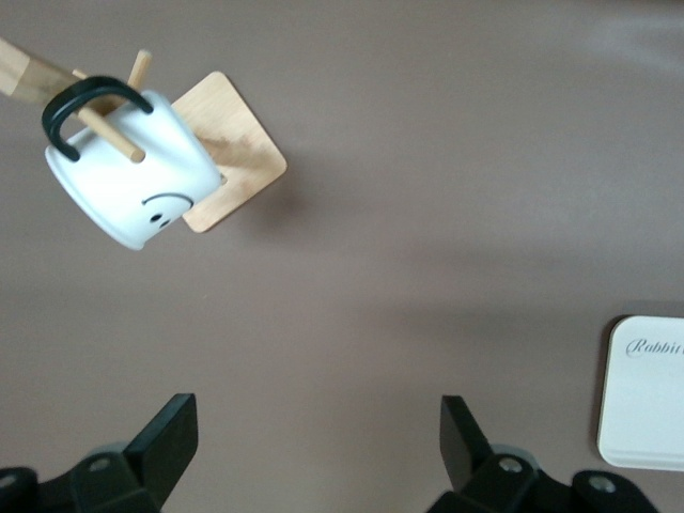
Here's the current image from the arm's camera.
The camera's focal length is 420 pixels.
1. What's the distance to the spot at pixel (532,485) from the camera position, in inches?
Approximately 3.9 inches.
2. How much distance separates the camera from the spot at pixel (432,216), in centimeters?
It's roughly 56.9 centimeters from the lens.
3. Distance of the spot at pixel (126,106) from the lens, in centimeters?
The camera is 28.3 centimeters from the spot at pixel (126,106).
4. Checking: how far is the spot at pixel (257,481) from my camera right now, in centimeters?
It's roughly 61.4 centimeters from the lens.
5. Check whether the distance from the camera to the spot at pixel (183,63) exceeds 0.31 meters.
Yes.
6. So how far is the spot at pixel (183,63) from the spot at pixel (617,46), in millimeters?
approx 578 millimeters
